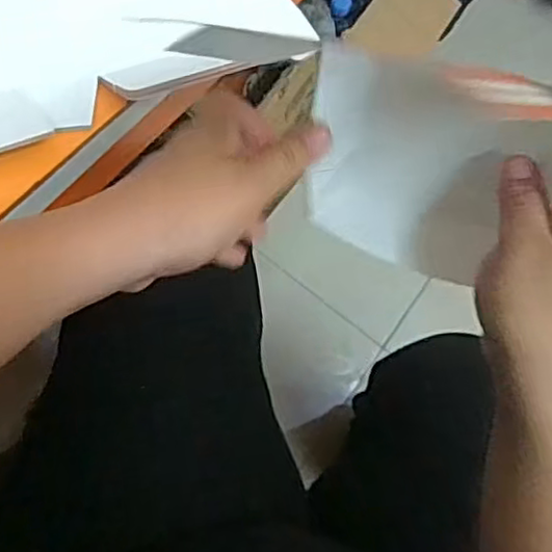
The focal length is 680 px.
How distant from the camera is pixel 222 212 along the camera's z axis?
0.953 ft

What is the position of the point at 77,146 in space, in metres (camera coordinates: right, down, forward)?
(-0.117, -0.076, 0.381)

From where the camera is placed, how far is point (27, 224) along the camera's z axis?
27.0cm

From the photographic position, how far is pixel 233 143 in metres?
0.314

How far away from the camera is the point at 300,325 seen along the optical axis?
46.00 inches

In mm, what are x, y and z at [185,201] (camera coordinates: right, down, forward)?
(-39, -32, 285)

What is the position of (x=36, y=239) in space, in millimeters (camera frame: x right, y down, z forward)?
(-99, -15, 270)

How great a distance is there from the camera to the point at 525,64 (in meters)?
1.553

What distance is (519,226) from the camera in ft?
1.191

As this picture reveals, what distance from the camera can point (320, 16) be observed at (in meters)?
0.901

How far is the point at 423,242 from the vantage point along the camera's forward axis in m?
0.426

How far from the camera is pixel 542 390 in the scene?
369mm
